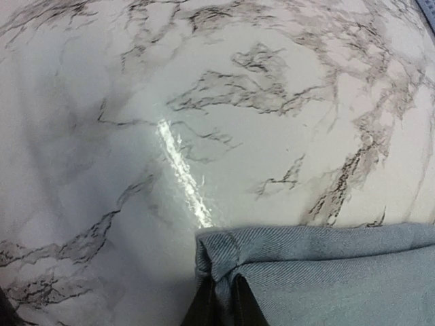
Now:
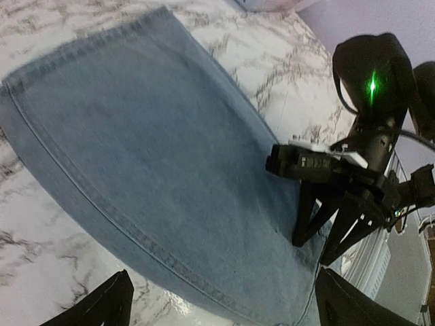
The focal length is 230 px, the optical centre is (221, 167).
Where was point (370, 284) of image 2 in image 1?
out of view
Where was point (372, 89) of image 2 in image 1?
out of view
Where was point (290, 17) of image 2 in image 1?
out of view
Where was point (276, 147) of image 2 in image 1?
moved
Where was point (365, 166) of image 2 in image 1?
out of view
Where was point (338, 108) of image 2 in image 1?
out of view
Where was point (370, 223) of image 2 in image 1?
out of view
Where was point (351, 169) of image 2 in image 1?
out of view
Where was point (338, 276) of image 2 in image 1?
on the gripper
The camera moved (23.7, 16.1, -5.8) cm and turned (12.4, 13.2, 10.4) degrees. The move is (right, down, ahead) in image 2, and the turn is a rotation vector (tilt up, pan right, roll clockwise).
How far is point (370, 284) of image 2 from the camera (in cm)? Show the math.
In image 1: out of view, so can't triangulate
Depth ≈ 33.2 cm
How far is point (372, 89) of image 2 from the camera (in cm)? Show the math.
In image 1: out of view, so can't triangulate
Depth ≈ 15.7 cm
